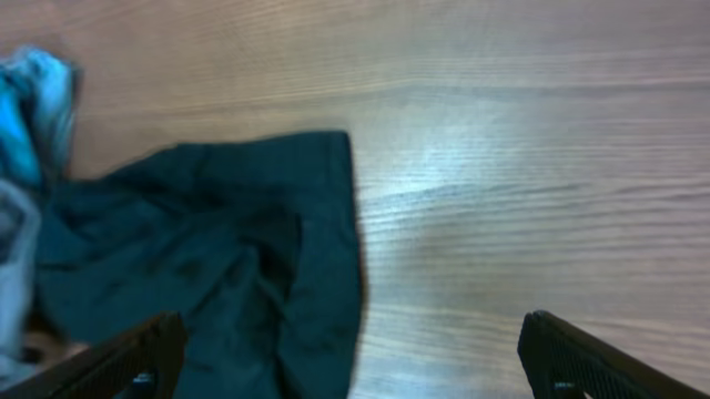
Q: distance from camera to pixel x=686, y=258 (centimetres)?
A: 30.1 centimetres
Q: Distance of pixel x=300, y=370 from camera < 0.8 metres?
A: yes
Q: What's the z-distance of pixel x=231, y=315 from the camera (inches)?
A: 12.5 inches
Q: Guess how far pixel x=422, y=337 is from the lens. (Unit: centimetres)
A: 35.0 centimetres
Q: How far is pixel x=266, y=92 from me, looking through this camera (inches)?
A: 15.5 inches
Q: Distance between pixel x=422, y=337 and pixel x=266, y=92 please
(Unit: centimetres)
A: 30.3 centimetres
